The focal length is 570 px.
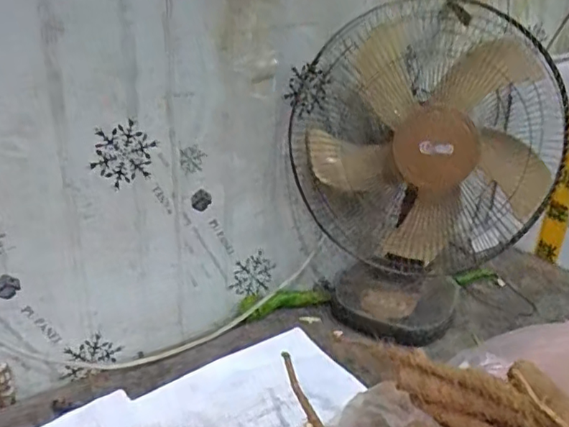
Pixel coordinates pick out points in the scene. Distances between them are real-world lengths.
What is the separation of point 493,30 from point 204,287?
0.638 metres

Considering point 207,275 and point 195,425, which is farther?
point 207,275

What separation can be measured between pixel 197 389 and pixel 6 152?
398 millimetres

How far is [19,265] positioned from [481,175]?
61.8cm

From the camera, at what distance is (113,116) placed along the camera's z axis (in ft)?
2.139

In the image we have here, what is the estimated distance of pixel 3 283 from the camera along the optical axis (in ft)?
2.277

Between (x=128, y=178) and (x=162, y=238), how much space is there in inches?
4.44

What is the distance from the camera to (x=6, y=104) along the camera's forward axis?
1.916 ft

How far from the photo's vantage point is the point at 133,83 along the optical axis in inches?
25.39

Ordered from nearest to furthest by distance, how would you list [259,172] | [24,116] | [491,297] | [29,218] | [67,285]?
1. [24,116]
2. [29,218]
3. [67,285]
4. [259,172]
5. [491,297]

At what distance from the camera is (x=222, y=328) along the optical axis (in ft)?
2.939

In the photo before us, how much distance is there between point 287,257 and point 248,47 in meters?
0.360

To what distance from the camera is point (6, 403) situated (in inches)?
29.40

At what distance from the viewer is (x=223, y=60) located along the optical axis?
71.4 centimetres

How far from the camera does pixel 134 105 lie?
66.6cm

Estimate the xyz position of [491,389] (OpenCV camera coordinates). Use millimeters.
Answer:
(175, 149, 484)

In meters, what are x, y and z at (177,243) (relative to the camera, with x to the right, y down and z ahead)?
(-0.152, 0.043, 0.819)

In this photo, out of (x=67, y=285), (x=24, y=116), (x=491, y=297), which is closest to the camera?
(x=24, y=116)

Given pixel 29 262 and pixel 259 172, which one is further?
pixel 259 172

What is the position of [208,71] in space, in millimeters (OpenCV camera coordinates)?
(-94, -176, 711)

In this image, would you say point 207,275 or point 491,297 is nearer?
point 207,275

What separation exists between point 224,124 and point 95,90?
20.4 cm

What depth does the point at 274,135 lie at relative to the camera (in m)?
0.836
